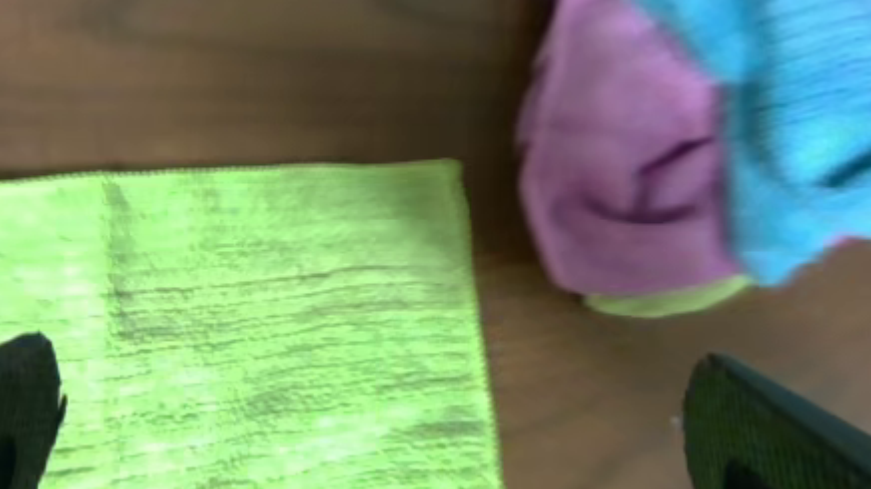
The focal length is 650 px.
**Work out how far left or right the purple cloth located at (618,126) is from the claw. Measure in cm.**
Right: 10.1 cm

**Distance the end effector must still advance to draw even with the purple cloth located at (618,126) (cm)?**
17.7 cm

**How deep is the blue cloth located at (862,92) relative to the fingertips, in the gripper's pointing direction (cm)?**
14.7 cm

**Would you say the blue cloth located at (862,92) is left or right of the gripper?**
Right

